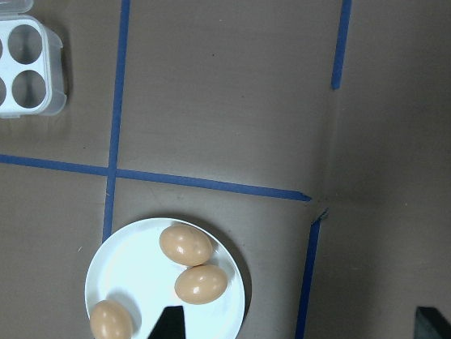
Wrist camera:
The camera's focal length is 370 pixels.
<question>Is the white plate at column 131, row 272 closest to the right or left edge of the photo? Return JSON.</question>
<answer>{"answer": "left"}</answer>
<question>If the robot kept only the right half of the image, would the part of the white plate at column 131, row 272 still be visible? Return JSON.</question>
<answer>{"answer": "no"}</answer>
